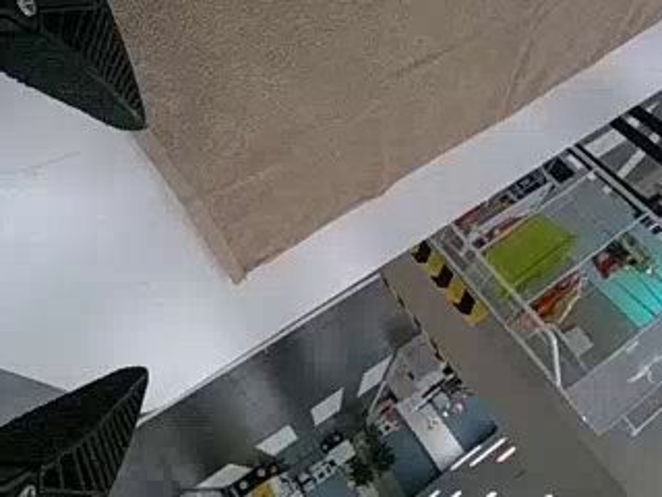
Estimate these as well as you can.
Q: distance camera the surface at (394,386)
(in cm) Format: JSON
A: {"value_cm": 847.8}
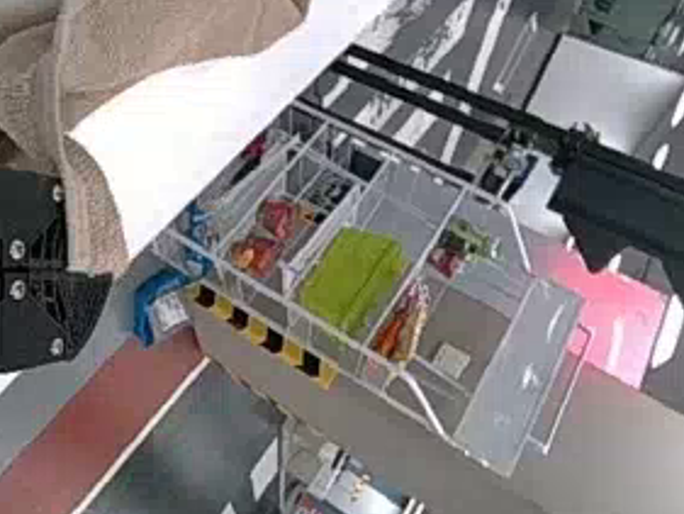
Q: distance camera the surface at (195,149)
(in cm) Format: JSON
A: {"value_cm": 50.0}
